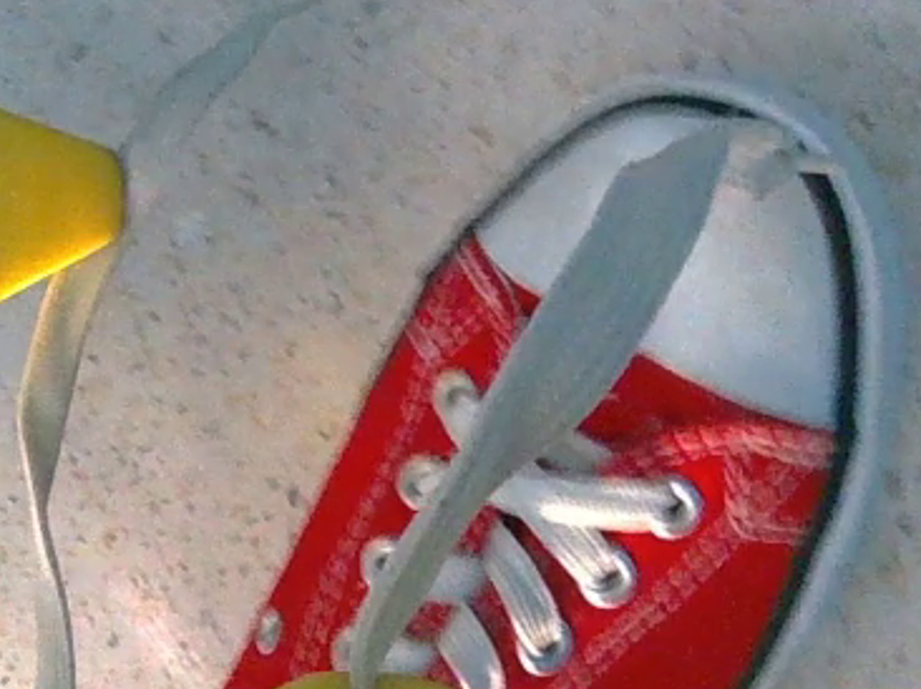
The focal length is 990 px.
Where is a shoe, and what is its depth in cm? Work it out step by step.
Location: (642, 569)
Edges: (390, 352), (840, 572)
Size in the image = √((840 - 390)² + (572 - 352)²) = 501 px
Actual size ≈ 8.5 cm
Distance = focal length · actual size / size in the image = 990 · 8.5 / 501 = 16.8 cm
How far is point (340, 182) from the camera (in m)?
0.234
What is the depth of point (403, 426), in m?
0.181
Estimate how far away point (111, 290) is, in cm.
25.5
